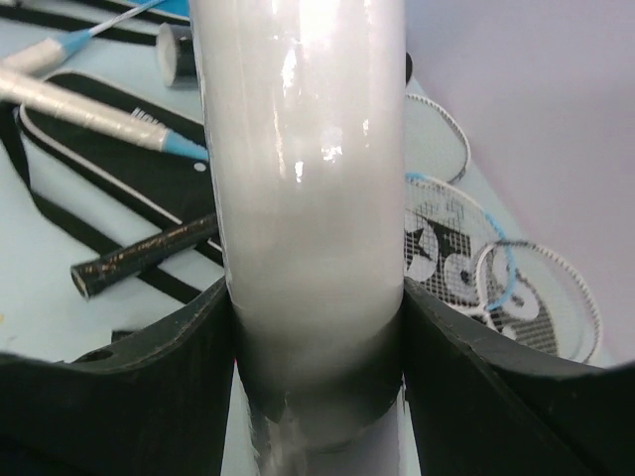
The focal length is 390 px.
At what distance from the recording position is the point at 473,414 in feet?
0.245

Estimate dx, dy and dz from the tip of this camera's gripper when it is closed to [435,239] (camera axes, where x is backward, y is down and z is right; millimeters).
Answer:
(-377, -18, 155)

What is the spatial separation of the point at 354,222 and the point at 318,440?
0.222 ft

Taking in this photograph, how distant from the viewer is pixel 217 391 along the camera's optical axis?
0.114 meters

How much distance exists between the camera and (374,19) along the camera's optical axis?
92mm

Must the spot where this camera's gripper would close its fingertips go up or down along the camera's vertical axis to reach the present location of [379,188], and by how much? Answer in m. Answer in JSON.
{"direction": "up", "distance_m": 0.031}

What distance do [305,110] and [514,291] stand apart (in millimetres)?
543

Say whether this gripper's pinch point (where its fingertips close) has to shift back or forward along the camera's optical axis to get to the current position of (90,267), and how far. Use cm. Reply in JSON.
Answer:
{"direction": "forward", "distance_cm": 15.8}

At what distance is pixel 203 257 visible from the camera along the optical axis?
389mm

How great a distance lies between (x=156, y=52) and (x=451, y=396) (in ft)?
1.780

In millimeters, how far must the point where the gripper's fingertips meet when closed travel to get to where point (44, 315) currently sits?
278

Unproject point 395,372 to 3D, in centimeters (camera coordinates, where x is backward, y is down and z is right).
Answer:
(-12.5, 4.2, 2.4)

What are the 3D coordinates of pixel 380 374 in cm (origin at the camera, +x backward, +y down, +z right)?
(-11.9, 4.1, 1.8)

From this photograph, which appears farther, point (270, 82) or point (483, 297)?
point (483, 297)

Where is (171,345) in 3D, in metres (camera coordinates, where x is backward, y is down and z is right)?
(-0.083, 0.022, -0.032)

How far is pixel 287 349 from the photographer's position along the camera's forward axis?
0.361 ft

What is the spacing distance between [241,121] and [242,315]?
5.6 centimetres

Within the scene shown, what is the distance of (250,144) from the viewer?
9.6 centimetres

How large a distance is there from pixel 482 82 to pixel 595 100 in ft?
0.582

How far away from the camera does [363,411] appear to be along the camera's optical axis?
0.118 m

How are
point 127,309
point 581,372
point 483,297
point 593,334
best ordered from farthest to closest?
point 593,334 > point 483,297 > point 127,309 > point 581,372

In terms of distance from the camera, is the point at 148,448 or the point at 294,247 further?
the point at 294,247

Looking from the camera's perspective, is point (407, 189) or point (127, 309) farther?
point (407, 189)

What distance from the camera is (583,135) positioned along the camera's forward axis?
1.835 ft

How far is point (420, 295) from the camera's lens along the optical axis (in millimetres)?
121

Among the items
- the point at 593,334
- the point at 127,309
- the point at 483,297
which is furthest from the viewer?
the point at 593,334
